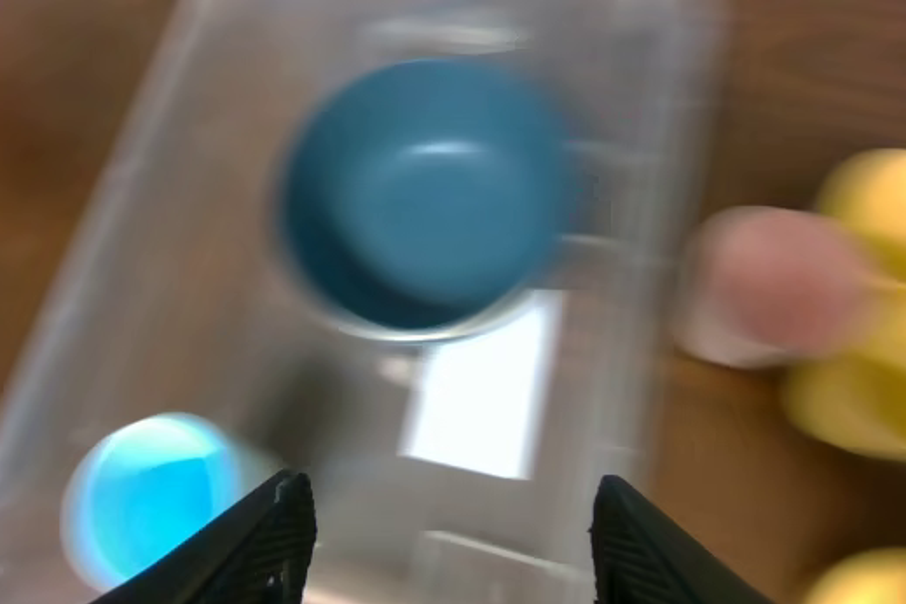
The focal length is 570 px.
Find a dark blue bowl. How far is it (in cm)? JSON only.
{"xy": [428, 194], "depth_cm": 38.1}
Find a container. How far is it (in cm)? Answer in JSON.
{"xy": [177, 330], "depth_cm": 40.7}
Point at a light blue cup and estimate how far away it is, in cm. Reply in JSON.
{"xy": [164, 472], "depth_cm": 27.2}
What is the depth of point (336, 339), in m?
0.388
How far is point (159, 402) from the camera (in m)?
0.393
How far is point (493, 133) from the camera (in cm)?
35.2
